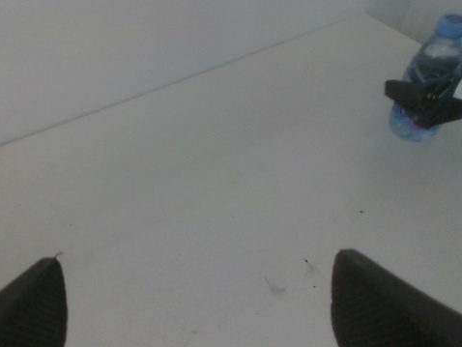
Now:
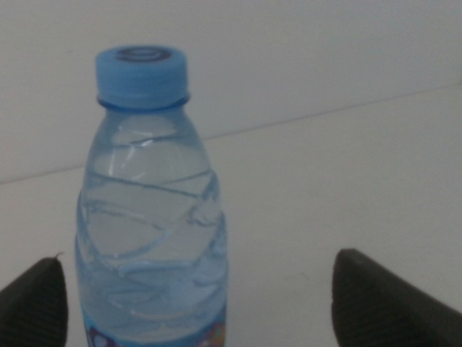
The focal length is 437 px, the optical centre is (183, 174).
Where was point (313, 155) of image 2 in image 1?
[252, 89]
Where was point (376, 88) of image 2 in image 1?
[299, 28]
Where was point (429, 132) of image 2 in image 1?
[331, 63]
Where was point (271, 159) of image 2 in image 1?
[224, 95]
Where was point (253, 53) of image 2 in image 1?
[209, 24]
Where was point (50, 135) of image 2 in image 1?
[84, 98]
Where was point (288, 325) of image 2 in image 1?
[230, 201]
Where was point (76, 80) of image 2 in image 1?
[97, 63]
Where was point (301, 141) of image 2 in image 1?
[245, 78]
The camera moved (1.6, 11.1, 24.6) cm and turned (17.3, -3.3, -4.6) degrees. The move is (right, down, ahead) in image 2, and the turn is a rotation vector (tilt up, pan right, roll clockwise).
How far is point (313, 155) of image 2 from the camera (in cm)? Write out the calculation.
Same point in image 1: (252, 89)
Lens distortion: small
Corrected for the turn = (252, 89) rotated by (-17.3, 3.3, 4.6) degrees = (279, 229)
Disparity in y = 229 - 155 = 74 px
Pixels from centre = 229 - 174 = 55 px
Depth = (focal length * move down - pixels from centre * move ahead) / disparity = (437 * 11.1 - 55 * 24.6) / 74 = (4850.7 - 1353) / 74 = 3497.7 / 74 = 47.3 cm
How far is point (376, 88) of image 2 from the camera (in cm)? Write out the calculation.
Same point in image 1: (299, 28)
Lens distortion: small
Corrected for the turn = (299, 28) rotated by (-17.3, 3.3, 4.6) degrees = (326, 174)
Disparity in y = 174 - 88 = 86 px
Pixels from centre = 174 - 174 = 0 px
Depth = (focal length * move down - pixels from centre * move ahead) / disparity = (437 * 11.1 - 0 * 24.6) / 86 = (4850.7 - 0) / 86 = 4850.7 / 86 = 56.4 cm
